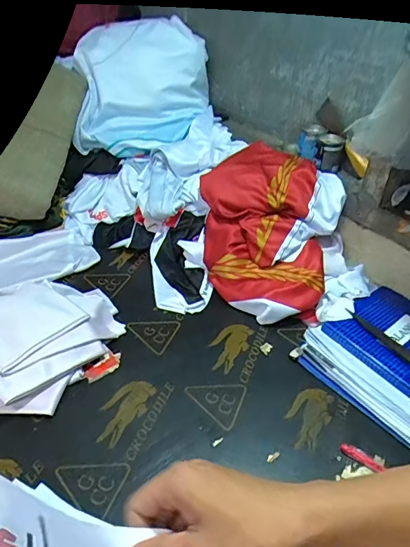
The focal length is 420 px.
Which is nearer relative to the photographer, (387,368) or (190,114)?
(387,368)

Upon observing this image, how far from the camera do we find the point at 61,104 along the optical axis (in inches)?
34.38

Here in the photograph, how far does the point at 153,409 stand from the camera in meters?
0.583

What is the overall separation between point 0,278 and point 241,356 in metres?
0.466

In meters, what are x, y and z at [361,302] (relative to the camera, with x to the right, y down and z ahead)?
(0.275, 0.050, 0.731)

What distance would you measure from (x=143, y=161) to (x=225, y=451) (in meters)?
0.632

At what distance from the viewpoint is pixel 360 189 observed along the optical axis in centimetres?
72.8

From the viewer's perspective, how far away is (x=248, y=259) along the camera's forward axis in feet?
2.524

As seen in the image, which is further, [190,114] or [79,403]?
[190,114]

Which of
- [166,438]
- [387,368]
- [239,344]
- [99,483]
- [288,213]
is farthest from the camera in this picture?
[288,213]

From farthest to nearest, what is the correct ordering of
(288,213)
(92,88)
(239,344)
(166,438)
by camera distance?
(92,88) → (288,213) → (239,344) → (166,438)

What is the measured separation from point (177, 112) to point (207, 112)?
0.071m

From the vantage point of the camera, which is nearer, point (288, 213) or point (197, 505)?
point (197, 505)

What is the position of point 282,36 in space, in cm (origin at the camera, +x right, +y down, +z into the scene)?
(14.1, -43.2, 75.8)

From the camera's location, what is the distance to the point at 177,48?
87.4cm

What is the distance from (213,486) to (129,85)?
0.842m

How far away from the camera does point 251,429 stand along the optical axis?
1.850ft

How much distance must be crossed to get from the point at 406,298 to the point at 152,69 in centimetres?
68.4

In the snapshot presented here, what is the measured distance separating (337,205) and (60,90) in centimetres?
62.5

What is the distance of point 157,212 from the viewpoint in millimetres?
818

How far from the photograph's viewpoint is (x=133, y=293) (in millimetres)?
766

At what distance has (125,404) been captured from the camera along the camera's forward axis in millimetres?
587

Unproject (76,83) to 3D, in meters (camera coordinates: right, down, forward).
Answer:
(-0.280, -0.413, 0.906)
